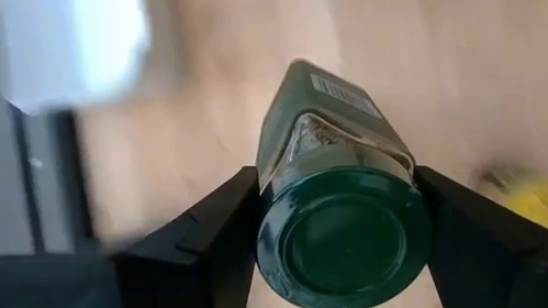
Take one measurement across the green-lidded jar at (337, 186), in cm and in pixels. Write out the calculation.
Real size ≈ 3.7 cm
Opposite edges: (260, 186), (413, 186)
Apparent size = 413 − 260 = 153 px
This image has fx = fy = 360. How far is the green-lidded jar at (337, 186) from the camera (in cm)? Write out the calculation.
Depth = focal length × real size / apparent size = 360 × 3.7 / 153 = 8.7 cm
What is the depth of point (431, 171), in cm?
10.1
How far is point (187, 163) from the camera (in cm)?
36.4
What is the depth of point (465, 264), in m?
0.07
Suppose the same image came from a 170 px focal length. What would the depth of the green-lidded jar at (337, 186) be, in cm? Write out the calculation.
Depth = focal length × real size / apparent size = 170 × 3.7 / 153 = 4.1 cm
